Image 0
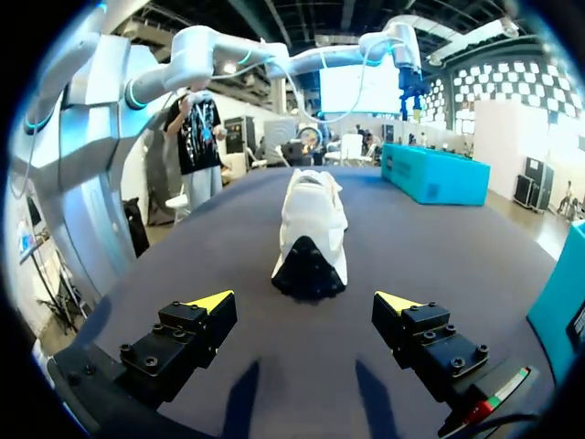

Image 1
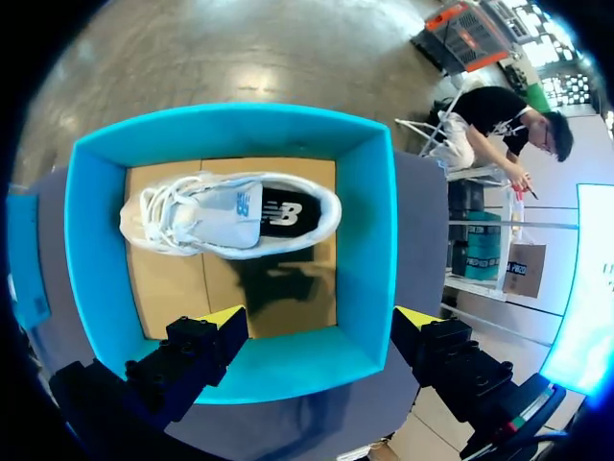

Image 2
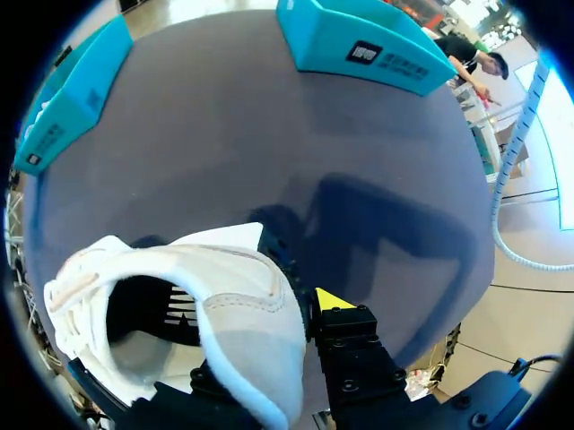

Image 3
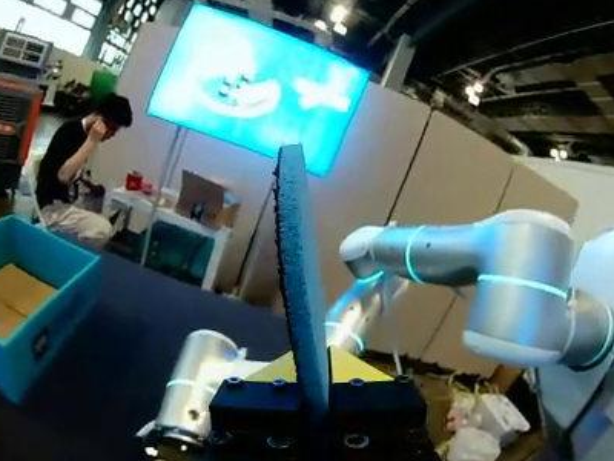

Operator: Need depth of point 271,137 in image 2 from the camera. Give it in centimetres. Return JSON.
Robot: {"value_cm": 24.1}
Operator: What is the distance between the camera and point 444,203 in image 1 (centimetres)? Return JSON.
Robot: {"value_cm": 43.1}
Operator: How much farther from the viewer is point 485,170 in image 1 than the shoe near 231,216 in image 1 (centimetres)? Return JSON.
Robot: {"value_cm": 74.6}
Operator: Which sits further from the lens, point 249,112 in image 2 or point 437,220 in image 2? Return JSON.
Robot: {"value": "point 437,220 in image 2"}
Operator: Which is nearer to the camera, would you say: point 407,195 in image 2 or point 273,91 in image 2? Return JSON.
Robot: {"value": "point 273,91 in image 2"}
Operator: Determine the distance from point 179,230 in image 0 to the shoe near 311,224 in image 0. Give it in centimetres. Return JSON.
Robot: {"value_cm": 36.0}
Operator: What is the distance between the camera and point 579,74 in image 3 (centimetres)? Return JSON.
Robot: {"value_cm": 397.1}
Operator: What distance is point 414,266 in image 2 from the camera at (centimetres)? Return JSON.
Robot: {"value_cm": 28.7}
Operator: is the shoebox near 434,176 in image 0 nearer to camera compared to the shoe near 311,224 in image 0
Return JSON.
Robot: {"value": false}
